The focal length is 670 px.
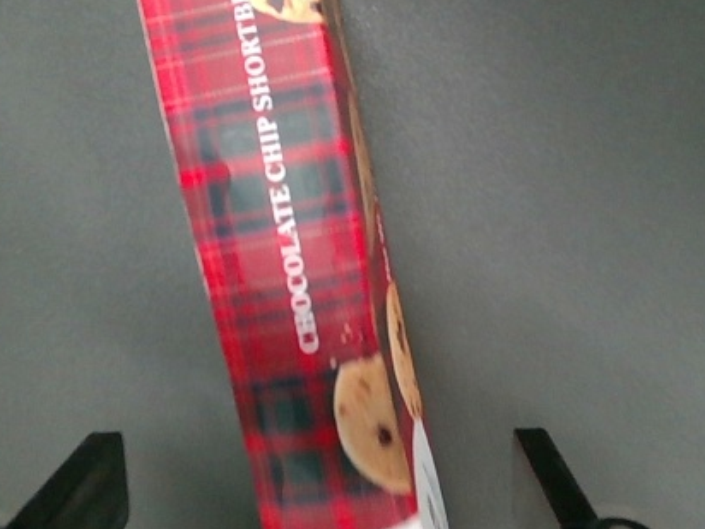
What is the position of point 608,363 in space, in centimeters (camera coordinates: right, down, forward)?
(9.0, 3.5, 23.3)

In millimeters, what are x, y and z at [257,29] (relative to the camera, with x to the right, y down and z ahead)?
(-20, -48, 134)

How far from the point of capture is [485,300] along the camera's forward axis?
0.232m

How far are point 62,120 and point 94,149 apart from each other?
0.015m

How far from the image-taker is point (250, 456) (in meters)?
0.150

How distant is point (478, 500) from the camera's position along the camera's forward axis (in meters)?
0.239

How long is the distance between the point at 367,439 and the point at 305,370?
0.068ft

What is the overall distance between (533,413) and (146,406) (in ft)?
0.448

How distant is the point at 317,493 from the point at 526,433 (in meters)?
0.048

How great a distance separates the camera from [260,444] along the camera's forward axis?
0.149m

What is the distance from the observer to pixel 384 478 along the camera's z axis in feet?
0.495

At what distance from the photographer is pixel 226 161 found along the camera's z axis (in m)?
0.139

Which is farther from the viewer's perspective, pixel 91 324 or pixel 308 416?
pixel 91 324

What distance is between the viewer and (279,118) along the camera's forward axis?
13.7 centimetres

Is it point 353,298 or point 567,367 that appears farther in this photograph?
point 567,367

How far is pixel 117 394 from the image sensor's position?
0.785 ft

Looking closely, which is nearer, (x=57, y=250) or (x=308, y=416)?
(x=308, y=416)

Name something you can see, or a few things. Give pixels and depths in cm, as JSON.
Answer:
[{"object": "red cookie box", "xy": [298, 262], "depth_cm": 14.2}]
